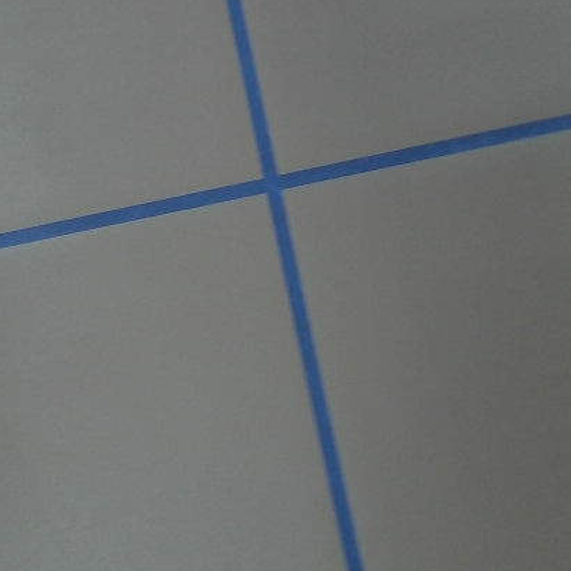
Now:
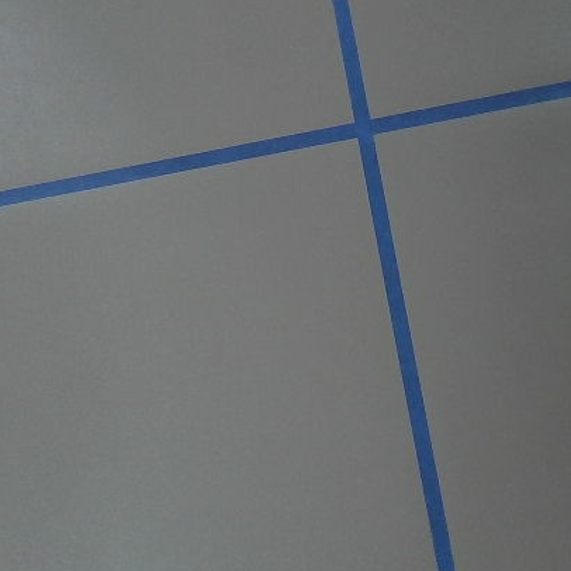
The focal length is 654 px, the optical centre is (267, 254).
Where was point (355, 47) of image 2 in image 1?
[262, 104]
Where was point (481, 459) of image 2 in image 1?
[391, 509]
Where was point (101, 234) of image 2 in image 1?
[16, 292]
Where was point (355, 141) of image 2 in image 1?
[264, 195]
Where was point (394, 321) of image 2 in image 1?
[304, 373]
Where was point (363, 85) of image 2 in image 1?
[271, 141]
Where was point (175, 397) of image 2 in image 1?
[90, 453]
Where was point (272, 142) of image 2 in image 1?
[183, 199]
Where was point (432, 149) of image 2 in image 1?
[338, 204]
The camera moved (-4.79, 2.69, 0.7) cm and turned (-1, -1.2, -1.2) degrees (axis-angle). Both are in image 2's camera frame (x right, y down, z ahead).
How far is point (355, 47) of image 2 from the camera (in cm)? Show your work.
Same point in image 1: (262, 104)
Lens distortion: small
With the camera's turn undone = (262, 104) rotated by (1, 1.2, 1.2) degrees = (279, 92)
Disparity in x = 279 - 355 = -76 px
Pixels from centre = 279 - 267 = 12 px
Depth = (focal length · move right - pixels from centre · move ahead) / disparity = (654 · (-4.79) - 12 · 0.7) / (-76) = (-3132.66 - 8.4) / (-76) = -3141.06 / (-76) = 41.3 cm
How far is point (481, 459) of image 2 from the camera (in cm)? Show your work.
Same point in image 1: (391, 509)
Lens distortion: small
With the camera's turn undone = (391, 509) rotated by (1, 1.2, 1.2) degrees = (399, 500)
Disparity in x = 399 - 481 = -82 px
Pixels from centre = 399 - 267 = 132 px
Depth = (focal length · move right - pixels from centre · move ahead) / disparity = (654 · (-4.79) - 132 · 0.7) / (-82) = (-3132.66 - 92.4) / (-82) = -3225.06 / (-82) = 39.3 cm
